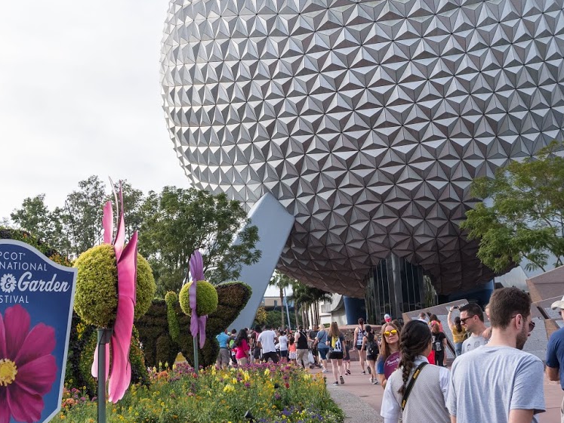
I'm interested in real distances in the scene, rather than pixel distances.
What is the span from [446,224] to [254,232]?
8.36 m

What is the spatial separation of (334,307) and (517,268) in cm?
3095

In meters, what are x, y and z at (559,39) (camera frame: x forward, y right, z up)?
(28.53, 10.73, 6.71)

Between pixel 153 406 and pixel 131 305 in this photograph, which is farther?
pixel 153 406

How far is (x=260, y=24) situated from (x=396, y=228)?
1028cm

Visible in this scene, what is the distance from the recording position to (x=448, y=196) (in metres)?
30.2

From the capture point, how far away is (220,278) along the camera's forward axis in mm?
29337

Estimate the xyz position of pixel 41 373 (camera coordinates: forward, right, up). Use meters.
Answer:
(5.07, -1.70, -1.14)

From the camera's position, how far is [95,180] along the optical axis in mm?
37657

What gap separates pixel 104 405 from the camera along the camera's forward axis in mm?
5733

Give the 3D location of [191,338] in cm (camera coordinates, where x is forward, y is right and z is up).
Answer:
(1533, -193, -267)

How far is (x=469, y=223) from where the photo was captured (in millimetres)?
27995

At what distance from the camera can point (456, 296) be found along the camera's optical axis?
140ft

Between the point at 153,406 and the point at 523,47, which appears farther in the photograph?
the point at 523,47

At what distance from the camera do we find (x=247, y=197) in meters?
31.4

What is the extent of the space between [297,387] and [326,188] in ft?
65.6

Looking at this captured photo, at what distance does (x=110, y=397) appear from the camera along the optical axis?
5909mm

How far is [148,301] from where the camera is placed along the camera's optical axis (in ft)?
24.2

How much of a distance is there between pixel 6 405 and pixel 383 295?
29.8 m

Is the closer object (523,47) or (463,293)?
(523,47)

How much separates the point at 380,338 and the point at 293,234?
25.2 meters

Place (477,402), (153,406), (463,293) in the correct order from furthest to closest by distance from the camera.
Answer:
(463,293)
(153,406)
(477,402)

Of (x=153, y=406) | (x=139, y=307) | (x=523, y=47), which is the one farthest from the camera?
(x=523, y=47)
